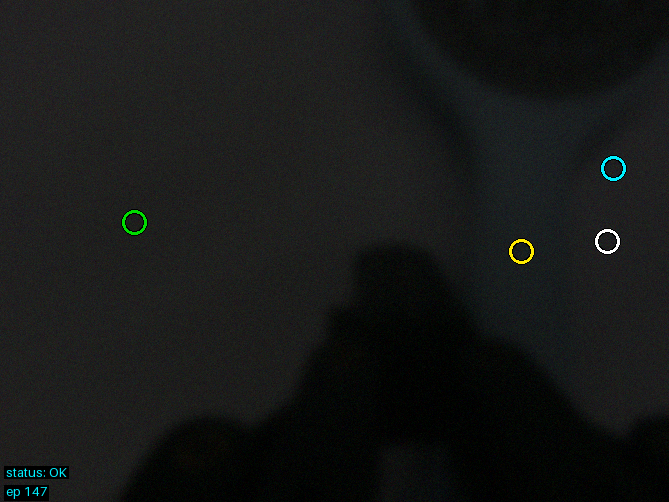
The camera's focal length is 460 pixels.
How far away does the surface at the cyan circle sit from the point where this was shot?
I'd estimate 114mm.
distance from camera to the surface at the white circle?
It's about 111mm away.
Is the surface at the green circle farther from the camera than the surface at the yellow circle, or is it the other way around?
That's the surface at the green circle.
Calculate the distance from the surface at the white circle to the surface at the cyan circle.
Estimated: 19mm.
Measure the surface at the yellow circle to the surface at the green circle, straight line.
Around 94mm.
